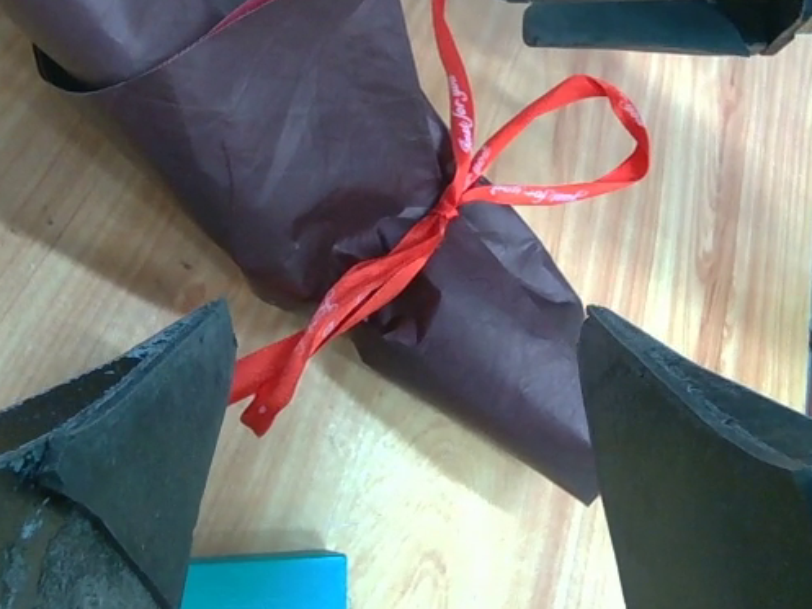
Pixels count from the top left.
The depth of the red ribbon seen at (526, 165) is 0.27 m.
Right now, the teal block seen at (265, 588) is 0.07 m from the gripper tips.
The horizontal offset in the image from the tool tip to the red ribbon seen at (526, 165) is 0.04 m right.
